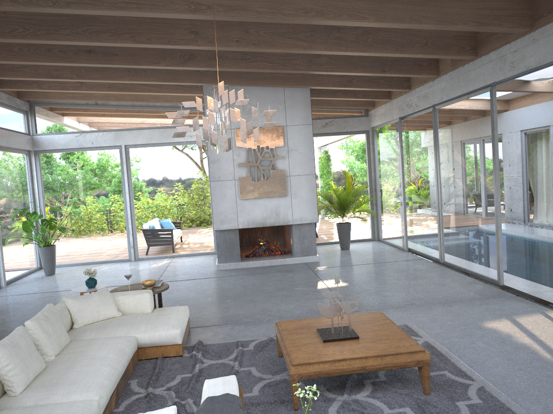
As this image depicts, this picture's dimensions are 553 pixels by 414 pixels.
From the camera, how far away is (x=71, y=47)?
703 centimetres

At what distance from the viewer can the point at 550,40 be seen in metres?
5.06

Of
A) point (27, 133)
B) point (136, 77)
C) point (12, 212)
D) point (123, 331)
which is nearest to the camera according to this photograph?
point (123, 331)

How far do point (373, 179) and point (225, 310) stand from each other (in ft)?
21.0

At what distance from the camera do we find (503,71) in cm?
594

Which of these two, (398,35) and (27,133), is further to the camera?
(27,133)

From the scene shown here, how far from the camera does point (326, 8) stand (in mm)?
5041

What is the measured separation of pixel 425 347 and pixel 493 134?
11.2 feet

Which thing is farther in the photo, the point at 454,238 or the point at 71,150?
the point at 71,150

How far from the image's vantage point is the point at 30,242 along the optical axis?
10.5 m

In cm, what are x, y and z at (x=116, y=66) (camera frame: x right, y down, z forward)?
(-239, -211, 716)

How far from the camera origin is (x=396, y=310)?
5.78m

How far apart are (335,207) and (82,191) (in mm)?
5754

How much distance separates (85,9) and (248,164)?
469 cm

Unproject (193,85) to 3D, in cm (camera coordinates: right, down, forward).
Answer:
(-164, -239, 944)

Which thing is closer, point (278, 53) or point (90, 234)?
point (278, 53)

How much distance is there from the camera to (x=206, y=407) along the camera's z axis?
2502mm

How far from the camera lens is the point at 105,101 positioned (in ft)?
34.2

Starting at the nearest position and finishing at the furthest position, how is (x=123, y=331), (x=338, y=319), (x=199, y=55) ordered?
(x=338, y=319)
(x=123, y=331)
(x=199, y=55)

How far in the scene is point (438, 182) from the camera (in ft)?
27.3

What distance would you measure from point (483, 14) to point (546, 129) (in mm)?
7828

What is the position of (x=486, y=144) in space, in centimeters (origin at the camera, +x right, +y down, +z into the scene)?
(294, -87, 670)

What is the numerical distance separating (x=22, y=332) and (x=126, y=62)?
4.64 metres
